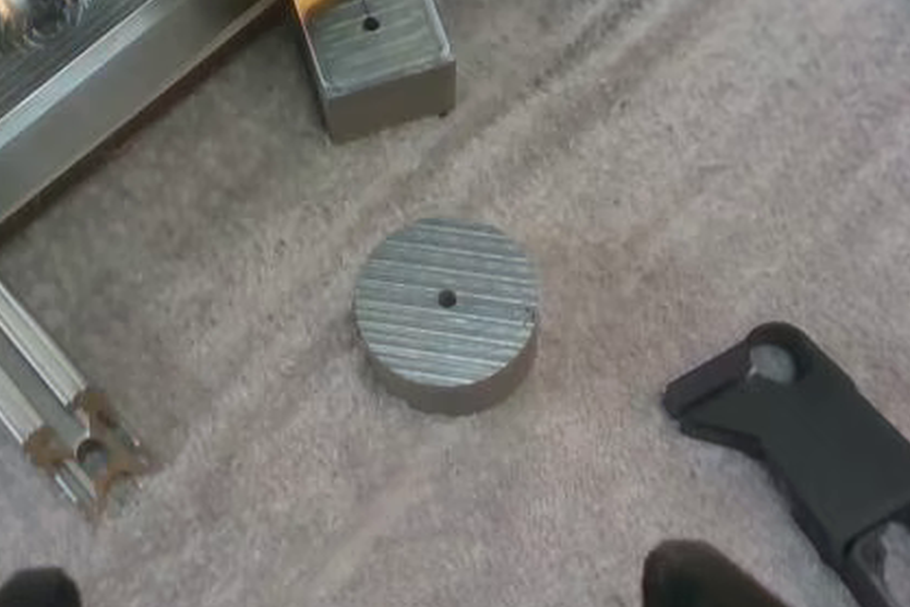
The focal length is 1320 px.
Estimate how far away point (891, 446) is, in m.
0.341
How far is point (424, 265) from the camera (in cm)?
36.1
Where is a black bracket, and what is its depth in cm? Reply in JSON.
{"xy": [773, 398], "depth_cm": 35.1}
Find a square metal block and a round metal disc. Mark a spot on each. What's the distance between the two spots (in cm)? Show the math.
Square metal block: pixel (380, 55), depth ≈ 38.6 cm
Round metal disc: pixel (448, 289), depth ≈ 35.8 cm
Gap across the image ≈ 6.9 cm
Depth gap = 38.6 − 35.8 = 2.8 cm
Distance = √(gap across the image² + depth gap²) = √(6.9² + 2.8²) = 7.4 cm
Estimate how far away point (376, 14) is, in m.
0.392
